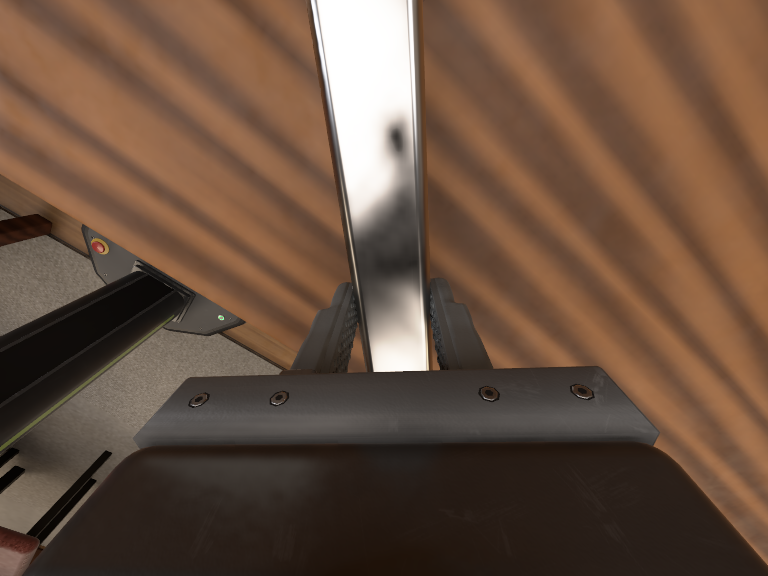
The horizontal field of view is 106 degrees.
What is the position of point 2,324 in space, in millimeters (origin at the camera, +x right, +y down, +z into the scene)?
(-1688, 161, 1275)

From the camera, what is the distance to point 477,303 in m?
0.301

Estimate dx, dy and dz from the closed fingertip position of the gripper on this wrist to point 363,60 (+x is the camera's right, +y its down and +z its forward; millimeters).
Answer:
(-12, -84, -62)

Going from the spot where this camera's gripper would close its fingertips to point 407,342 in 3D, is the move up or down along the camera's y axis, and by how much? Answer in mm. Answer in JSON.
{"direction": "down", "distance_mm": 25}

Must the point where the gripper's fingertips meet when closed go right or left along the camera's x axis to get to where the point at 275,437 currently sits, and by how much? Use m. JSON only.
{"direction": "left", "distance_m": 0.028}

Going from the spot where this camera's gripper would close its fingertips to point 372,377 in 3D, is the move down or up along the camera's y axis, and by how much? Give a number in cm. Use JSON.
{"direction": "down", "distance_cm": 1.9}

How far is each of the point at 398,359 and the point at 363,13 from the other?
14.7 centimetres

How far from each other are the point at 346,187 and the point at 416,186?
1.15 inches

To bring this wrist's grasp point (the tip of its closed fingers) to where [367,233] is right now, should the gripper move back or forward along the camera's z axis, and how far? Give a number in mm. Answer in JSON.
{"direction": "back", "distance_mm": 34}

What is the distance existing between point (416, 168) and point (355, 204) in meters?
0.029

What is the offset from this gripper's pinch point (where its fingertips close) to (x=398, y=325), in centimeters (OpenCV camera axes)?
(0.2, 1.5, -1.3)

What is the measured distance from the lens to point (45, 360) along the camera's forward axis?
0.553 metres

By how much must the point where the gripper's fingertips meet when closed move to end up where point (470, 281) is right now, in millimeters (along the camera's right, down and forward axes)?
(82, -11, 126)

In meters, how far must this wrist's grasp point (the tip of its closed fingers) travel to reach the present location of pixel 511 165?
0.166

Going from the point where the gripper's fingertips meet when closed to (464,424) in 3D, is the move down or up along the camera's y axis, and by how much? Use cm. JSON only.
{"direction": "down", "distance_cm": 2.4}

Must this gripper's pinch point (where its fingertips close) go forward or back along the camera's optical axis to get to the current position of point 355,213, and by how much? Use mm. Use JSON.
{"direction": "back", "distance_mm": 38}

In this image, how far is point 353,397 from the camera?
0.069 metres

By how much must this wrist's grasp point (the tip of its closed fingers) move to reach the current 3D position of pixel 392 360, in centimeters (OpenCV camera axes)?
(0.0, 3.6, -0.2)

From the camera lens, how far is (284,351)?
4.260ft

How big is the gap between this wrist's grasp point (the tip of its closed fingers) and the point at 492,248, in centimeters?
15.3
